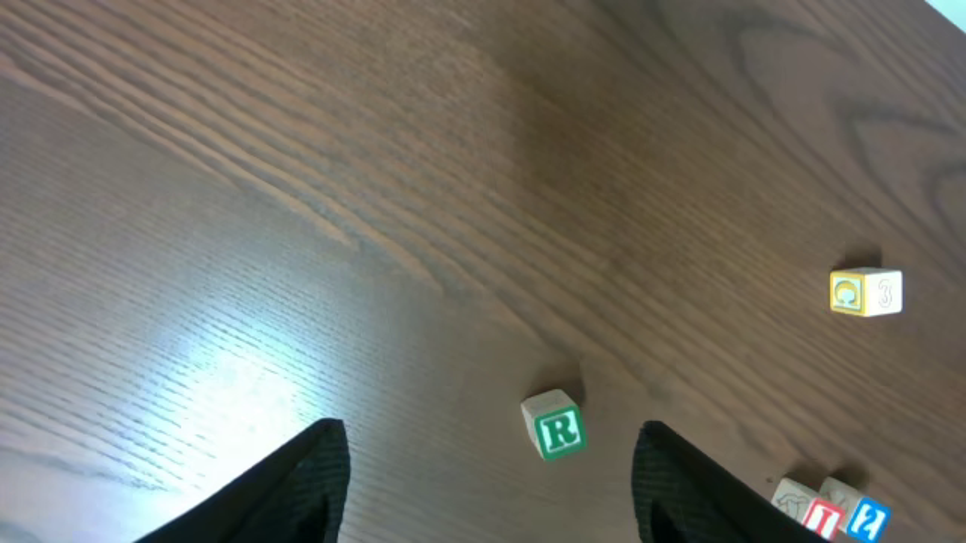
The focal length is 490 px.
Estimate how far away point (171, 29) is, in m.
0.273
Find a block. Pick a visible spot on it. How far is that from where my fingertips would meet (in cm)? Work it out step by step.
Where the fingertips would meet: at (481, 445), depth ≈ 9.5 cm
Block: at (867, 287), depth ≈ 33.6 cm
Forward = object depth - fingertip depth = 33.6 - 9.5 = 24.1 cm
Right of the fingertips ≈ 26.5 cm
Down from the fingertips ≈ -2.3 cm
Total distance = sqrt(forward^2 + right^2 + down^2) = sqrt(24.1^2 + 26.5^2 + (-2.3)^2) = 35.9 cm
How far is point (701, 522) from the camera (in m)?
0.067
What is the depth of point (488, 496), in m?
0.334
